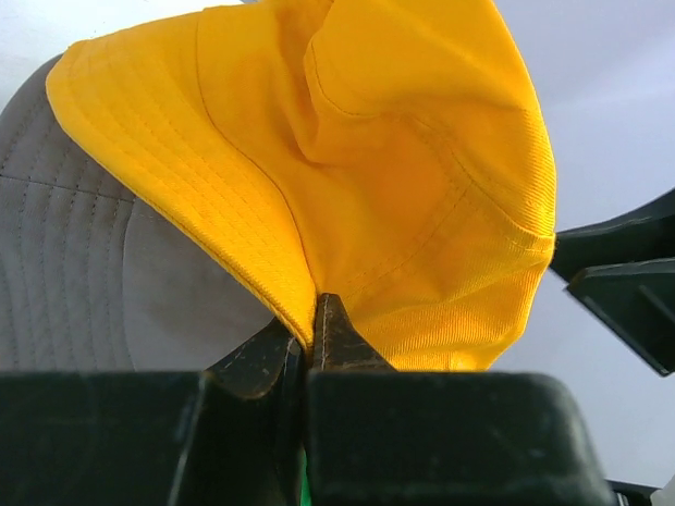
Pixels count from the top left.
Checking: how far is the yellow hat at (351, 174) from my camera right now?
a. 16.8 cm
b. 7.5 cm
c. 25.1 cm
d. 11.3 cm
a. 16.8 cm

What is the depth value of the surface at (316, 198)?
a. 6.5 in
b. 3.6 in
a. 6.5 in

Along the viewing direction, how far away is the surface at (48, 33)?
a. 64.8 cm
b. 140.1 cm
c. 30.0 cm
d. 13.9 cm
c. 30.0 cm

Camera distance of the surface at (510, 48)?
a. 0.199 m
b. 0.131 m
b. 0.131 m

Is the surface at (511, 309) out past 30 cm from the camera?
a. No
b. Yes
a. No

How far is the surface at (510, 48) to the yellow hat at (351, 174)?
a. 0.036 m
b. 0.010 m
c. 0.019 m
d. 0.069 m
d. 0.069 m

